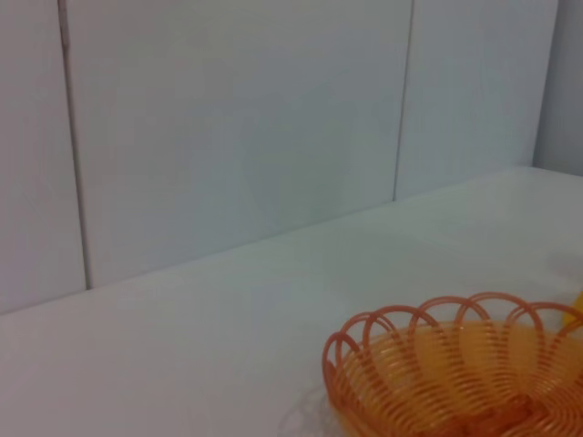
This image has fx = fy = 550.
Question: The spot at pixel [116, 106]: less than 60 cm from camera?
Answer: Yes.

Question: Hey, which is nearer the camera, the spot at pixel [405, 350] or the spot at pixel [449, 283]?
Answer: The spot at pixel [405, 350].

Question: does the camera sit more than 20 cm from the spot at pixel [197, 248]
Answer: Yes.

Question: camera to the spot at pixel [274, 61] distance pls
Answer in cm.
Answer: Roughly 50.4 cm.

